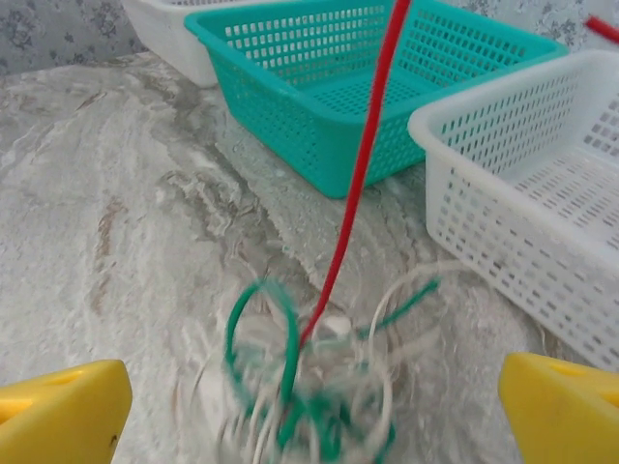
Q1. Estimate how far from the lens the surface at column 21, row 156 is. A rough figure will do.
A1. 14 inches

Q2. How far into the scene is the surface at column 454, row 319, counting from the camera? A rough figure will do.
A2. 11 inches

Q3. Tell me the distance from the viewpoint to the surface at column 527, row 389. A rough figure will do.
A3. 3 inches

